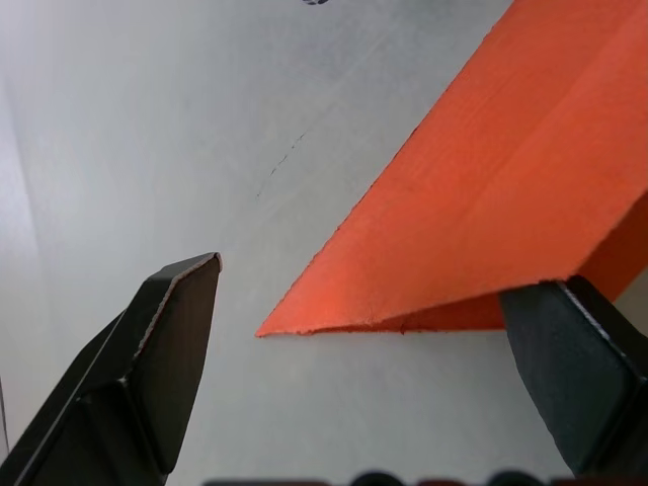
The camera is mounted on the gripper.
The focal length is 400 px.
**Which object, the point at (376,199) or the point at (285,298), has more distance to the camera?**
point at (285,298)

**Find the distance between the point at (273,179) and the camera. I need it in mm.**
162

**Do you think the point at (154,465) or the point at (393,440) is closer to the camera?**
point at (154,465)

**What distance separates the point at (403,387) from the camera (mm)?**
114

**How far is the point at (558,362) from me, looking through this camera (mm)?**
73

**Judging from the image, how far is the point at (285,298) from the point at (393,440) (mm)?**
58

